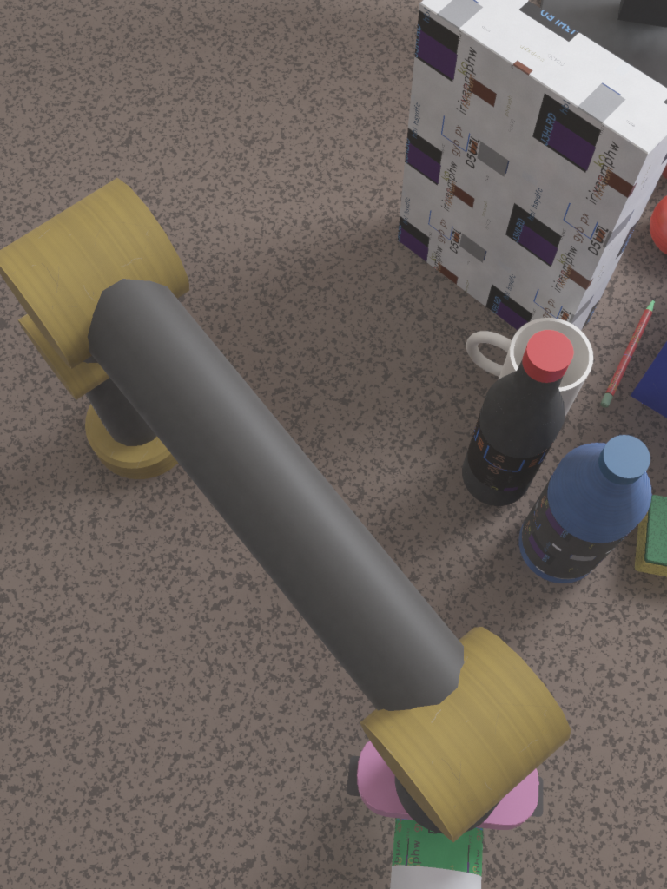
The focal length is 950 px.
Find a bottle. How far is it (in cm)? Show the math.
Pixel: (518, 423)
Endpoints: (484, 399), (557, 435)
Span in pixels = sqrt((557 - 484)^2 + (435 - 399)^2) = 81 px
Actual span: about 5.8 cm
Depth = focal length * actual span / span in pixels = 950 * 5.8 / 81 = 68.0 cm
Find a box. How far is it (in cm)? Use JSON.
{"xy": [525, 157], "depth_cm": 68.9}
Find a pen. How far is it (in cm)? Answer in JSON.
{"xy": [627, 356], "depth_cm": 85.8}
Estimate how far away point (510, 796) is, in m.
0.57
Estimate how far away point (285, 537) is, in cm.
43.8
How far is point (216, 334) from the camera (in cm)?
87.8
